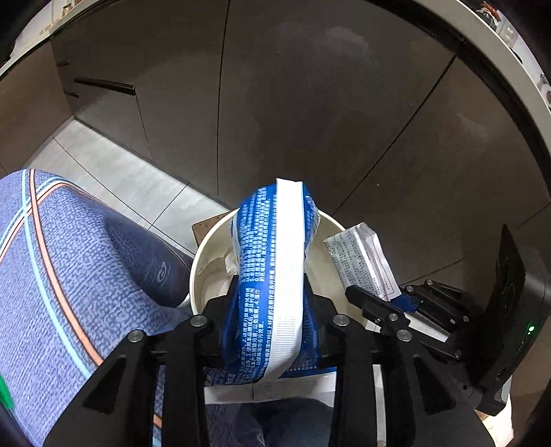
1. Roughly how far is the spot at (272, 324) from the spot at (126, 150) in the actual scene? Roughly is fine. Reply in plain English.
Roughly 1064 mm in a straight line.
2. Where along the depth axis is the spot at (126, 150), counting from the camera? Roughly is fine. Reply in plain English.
It's 782 mm away.
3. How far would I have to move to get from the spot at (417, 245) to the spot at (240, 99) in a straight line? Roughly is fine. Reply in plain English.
Around 502 mm.
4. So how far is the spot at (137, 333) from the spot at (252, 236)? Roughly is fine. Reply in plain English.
Just about 66 mm.
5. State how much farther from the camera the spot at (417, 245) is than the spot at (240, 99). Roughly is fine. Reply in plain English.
63 mm.
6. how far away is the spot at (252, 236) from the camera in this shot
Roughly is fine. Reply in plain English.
94 mm from the camera.
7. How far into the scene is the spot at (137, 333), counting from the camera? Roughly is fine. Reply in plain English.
Roughly 65 mm from the viewpoint.
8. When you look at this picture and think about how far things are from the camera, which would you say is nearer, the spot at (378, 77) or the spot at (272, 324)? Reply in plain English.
The spot at (272, 324) is the nearer one.
